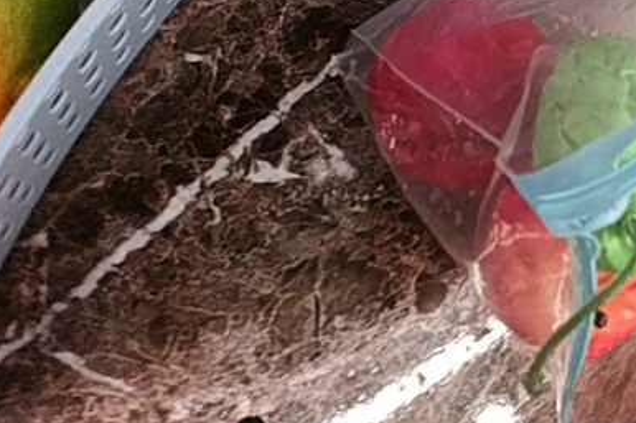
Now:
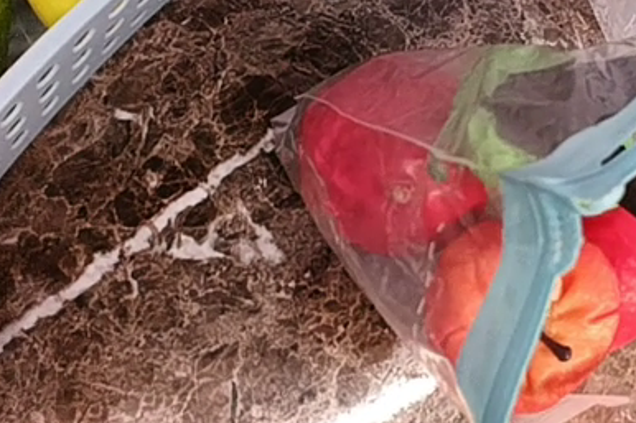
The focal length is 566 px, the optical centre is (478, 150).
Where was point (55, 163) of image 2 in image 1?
[133, 109]
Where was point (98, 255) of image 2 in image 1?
[180, 188]
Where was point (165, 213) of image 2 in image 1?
[241, 142]
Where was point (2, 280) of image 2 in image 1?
[92, 221]
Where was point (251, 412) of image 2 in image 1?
[334, 323]
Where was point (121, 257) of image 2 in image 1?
[202, 187]
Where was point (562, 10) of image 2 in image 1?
out of view
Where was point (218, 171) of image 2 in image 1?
[287, 99]
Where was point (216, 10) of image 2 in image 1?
out of view
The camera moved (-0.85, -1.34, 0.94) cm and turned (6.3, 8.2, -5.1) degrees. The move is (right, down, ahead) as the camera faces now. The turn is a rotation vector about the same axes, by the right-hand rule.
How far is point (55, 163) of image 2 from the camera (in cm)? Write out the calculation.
Match in image 1: (133, 109)
Lens distortion: too large to triangulate
Depth by eye ~ 16.0 cm
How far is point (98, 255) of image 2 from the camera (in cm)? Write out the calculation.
Match in image 1: (180, 188)
Lens distortion: too large to triangulate
Depth by eye ~ 16.3 cm
